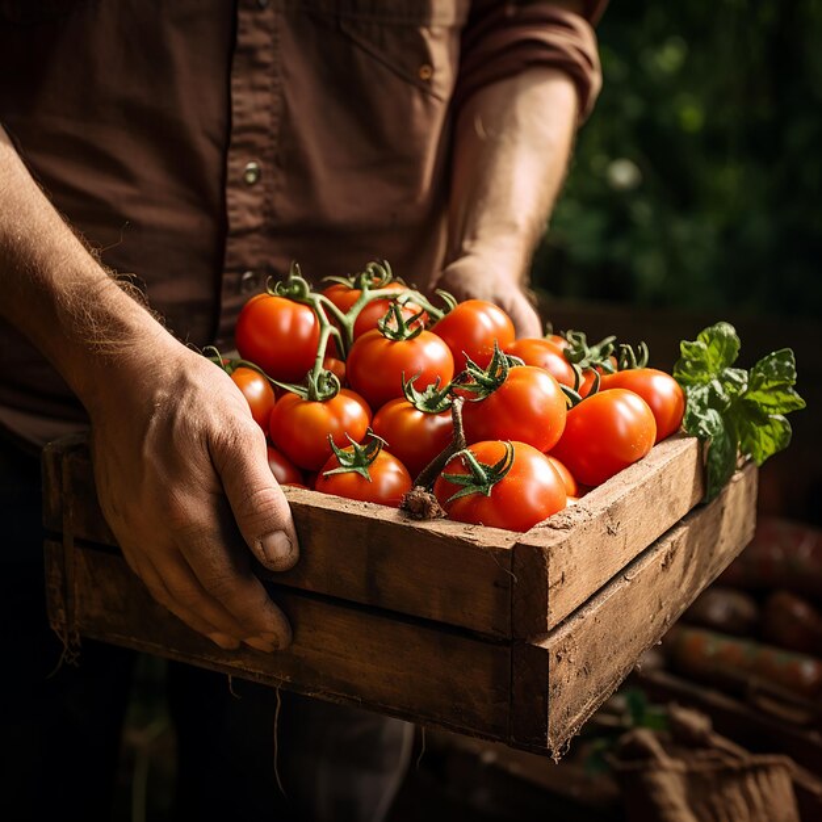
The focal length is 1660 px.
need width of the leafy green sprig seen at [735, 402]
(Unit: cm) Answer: About 8.7 cm
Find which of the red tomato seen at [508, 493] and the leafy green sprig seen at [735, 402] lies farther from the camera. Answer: The leafy green sprig
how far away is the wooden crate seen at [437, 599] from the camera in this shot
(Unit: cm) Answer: About 88.5 cm
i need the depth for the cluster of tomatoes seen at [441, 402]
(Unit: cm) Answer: About 98.4 cm
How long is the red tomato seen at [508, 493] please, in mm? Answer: About 71 mm
